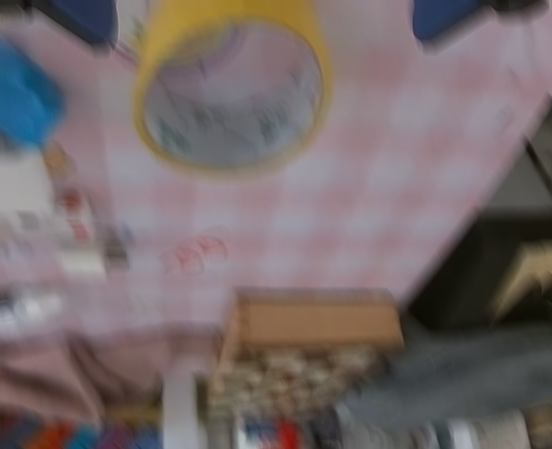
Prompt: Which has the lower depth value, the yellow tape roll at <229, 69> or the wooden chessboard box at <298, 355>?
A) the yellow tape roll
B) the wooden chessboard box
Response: A)

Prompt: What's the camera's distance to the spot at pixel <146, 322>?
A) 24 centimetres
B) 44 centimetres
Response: B)

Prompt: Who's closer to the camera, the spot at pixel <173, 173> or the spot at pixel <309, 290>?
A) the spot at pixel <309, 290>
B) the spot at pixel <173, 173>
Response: B)

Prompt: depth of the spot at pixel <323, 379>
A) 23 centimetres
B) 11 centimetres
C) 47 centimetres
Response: C)

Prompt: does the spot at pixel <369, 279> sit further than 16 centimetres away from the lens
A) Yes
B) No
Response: A)

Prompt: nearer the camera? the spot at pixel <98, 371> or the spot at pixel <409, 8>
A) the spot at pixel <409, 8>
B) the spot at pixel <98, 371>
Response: A)

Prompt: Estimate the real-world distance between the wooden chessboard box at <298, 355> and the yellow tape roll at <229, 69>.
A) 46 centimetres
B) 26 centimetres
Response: B)

